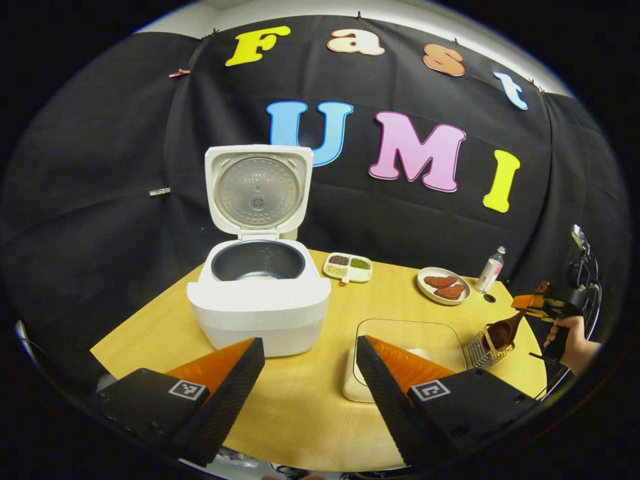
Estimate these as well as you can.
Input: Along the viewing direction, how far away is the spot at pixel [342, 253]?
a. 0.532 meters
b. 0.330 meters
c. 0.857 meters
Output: c
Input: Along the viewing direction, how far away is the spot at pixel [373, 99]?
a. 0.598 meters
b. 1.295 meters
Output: a
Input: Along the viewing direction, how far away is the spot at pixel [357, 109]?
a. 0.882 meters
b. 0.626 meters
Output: b
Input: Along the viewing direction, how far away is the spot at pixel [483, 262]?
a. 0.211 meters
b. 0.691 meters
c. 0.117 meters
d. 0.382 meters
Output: b
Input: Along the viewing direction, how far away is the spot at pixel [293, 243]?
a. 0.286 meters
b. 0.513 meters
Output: b
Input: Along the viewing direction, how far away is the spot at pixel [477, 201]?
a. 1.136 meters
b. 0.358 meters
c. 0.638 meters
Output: c
